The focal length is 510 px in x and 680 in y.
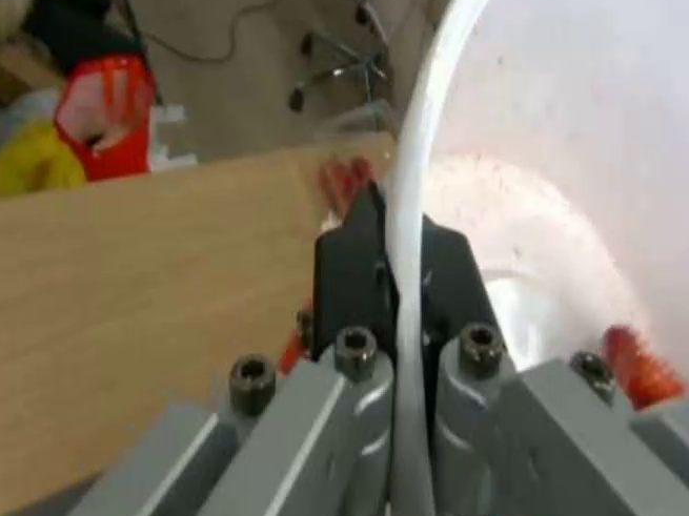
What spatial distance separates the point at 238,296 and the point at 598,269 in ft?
1.441

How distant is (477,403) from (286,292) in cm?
53.9

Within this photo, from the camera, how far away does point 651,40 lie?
19.0cm

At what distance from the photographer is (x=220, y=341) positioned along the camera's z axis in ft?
1.829

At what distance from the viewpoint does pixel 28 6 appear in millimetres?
1687

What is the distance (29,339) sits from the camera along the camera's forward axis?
485 mm

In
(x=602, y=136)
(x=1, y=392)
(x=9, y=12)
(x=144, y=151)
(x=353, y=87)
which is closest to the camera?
(x=602, y=136)

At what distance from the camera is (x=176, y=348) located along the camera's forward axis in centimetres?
53.5

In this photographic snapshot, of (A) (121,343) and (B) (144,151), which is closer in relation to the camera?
(A) (121,343)

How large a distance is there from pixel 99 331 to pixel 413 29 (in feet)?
4.817

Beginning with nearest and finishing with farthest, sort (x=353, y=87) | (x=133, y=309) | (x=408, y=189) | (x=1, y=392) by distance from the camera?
1. (x=408, y=189)
2. (x=1, y=392)
3. (x=133, y=309)
4. (x=353, y=87)

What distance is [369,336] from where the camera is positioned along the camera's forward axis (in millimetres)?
99

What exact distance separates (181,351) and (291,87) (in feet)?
6.094

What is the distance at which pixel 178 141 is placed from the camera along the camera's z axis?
1.865 m

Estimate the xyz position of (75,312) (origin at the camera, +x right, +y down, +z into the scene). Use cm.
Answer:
(-27.4, 4.1, 51.4)

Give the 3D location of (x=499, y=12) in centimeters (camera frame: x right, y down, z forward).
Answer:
(5.2, -6.3, 17.0)

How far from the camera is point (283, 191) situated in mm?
712

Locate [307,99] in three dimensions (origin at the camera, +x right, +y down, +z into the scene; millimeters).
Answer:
(-165, -535, 2264)

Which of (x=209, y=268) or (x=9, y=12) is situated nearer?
(x=209, y=268)

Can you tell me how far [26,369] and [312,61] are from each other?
2.130m

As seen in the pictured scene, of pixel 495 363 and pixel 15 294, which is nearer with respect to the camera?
pixel 495 363

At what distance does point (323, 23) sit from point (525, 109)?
2619mm

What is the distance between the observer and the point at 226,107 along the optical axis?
6.743ft
